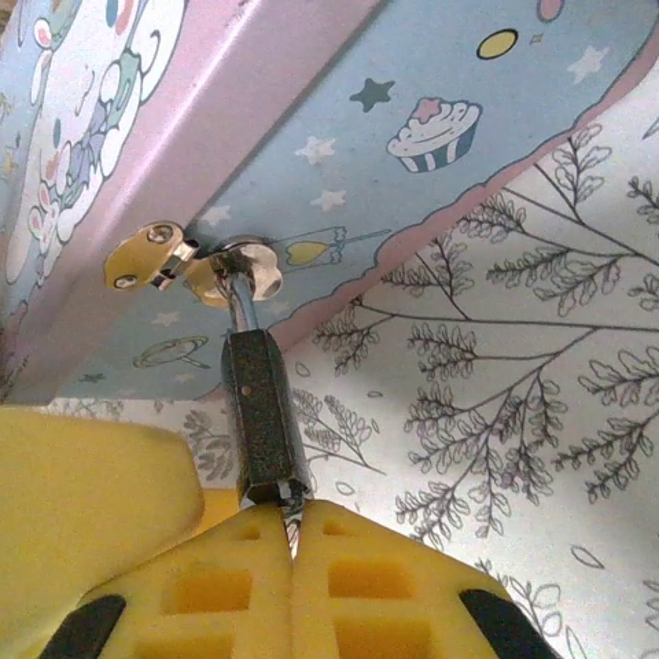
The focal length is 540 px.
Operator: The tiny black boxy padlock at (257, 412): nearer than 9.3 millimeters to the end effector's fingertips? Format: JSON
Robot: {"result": false}
